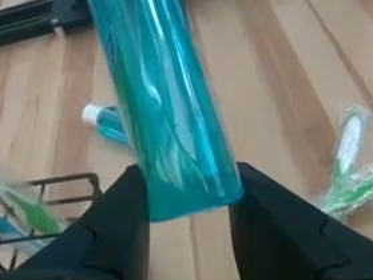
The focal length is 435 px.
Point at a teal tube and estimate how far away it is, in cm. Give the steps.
Pixel: (153, 80)
Edges: (103, 47), (188, 22)
Size in pixels = sqrt((188 - 103)^2 + (47 - 22)^2) = 89 px
True size ≈ 1.9 cm
Depth = focal length * true size / size in pixels = 435 * 1.9 / 89 = 9.3 cm
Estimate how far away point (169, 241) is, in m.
0.327
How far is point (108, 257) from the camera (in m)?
0.062
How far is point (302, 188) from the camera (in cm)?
33.1
